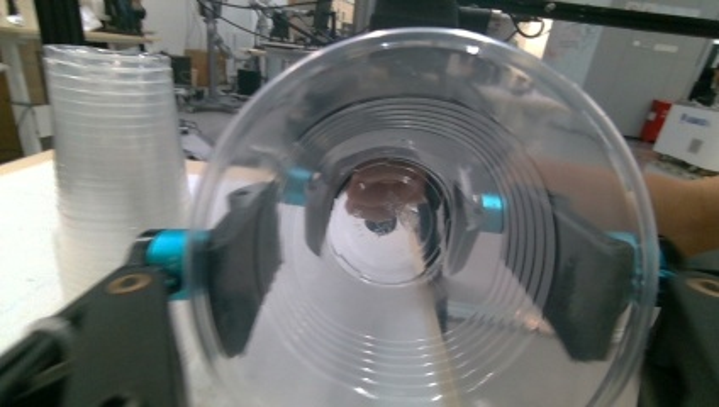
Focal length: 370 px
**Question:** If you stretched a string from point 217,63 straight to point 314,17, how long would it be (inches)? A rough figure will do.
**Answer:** 45 in

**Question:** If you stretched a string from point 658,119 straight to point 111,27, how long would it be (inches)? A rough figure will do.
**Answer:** 188 in

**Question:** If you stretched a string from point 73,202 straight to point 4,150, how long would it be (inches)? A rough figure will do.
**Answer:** 85 in

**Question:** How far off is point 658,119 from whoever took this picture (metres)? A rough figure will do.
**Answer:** 3.65 m

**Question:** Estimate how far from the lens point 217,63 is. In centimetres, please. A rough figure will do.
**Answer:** 325 cm

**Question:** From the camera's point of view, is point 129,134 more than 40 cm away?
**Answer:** No

